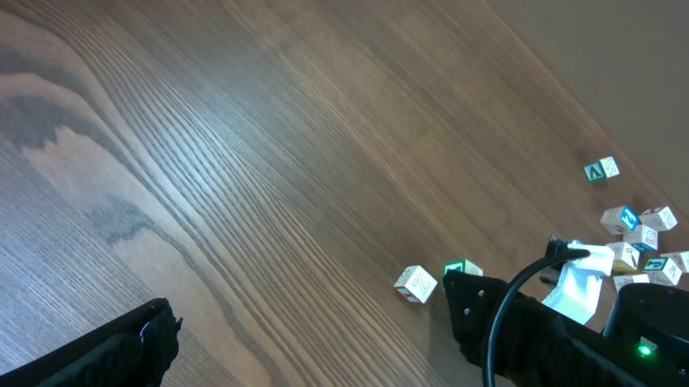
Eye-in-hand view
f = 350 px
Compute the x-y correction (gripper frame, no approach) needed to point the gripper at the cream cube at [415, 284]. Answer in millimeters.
75 mm right / 181 mm down
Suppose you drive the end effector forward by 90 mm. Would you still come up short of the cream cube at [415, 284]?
yes
